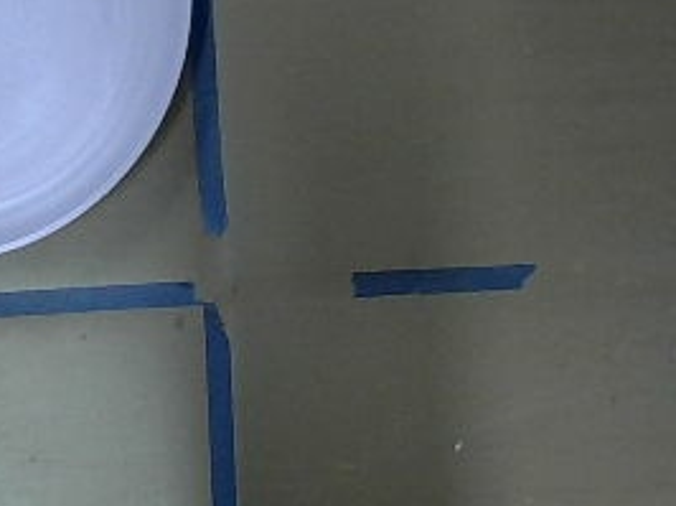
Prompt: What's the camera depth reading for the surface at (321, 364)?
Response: 48.2 centimetres

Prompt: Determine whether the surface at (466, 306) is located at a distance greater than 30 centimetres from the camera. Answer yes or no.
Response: Yes

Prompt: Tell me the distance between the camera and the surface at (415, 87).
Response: 48.1 centimetres

